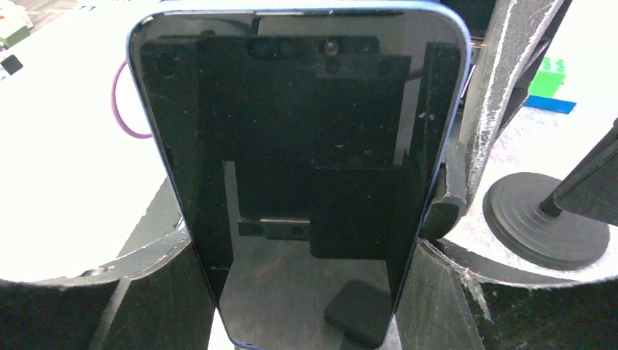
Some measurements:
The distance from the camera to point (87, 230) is 343 millimeters.
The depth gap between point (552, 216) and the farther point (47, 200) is 52 millimeters.
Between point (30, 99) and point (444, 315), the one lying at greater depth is point (30, 99).
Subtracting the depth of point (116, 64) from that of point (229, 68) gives -499 millimeters.
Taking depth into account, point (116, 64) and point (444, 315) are 665 millimeters apart.
